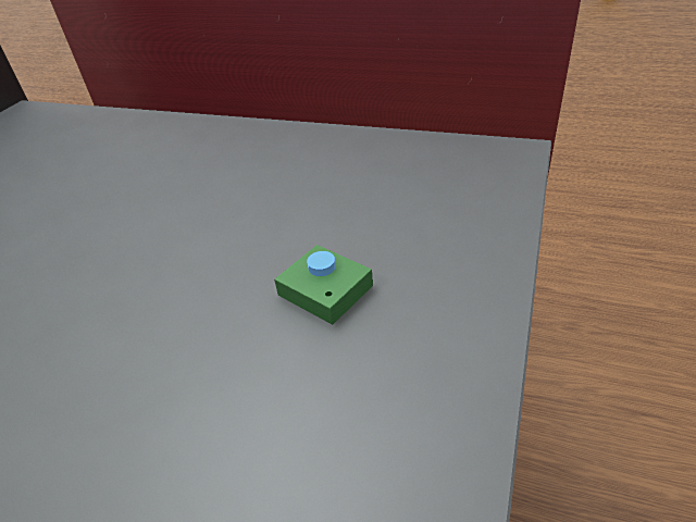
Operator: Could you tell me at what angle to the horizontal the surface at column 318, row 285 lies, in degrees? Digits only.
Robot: 0
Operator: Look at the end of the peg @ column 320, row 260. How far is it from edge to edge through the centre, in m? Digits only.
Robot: 0.026
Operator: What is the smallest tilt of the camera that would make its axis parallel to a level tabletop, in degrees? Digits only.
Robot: 40
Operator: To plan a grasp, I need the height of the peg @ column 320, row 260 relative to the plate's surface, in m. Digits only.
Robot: 0.009
